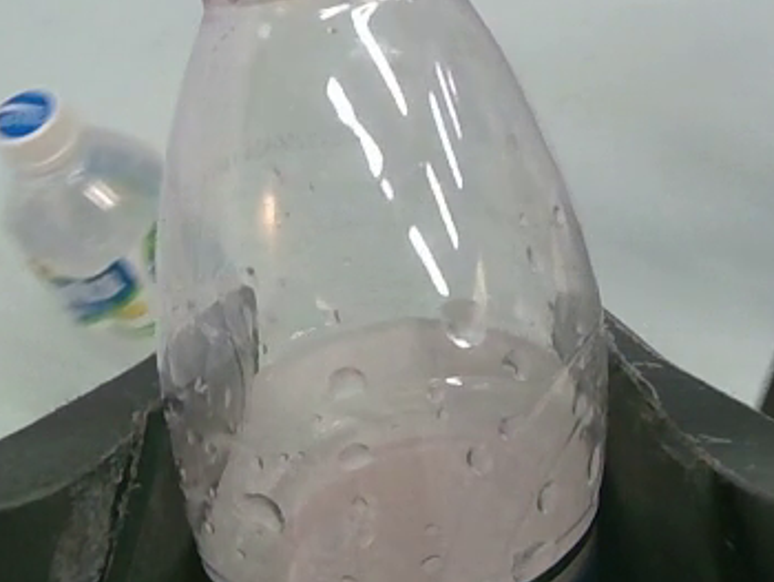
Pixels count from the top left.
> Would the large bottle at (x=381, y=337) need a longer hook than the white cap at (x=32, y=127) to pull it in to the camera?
no
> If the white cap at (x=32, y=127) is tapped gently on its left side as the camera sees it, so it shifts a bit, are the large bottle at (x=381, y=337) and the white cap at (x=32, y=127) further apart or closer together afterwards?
closer together
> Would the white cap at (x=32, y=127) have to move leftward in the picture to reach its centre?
no
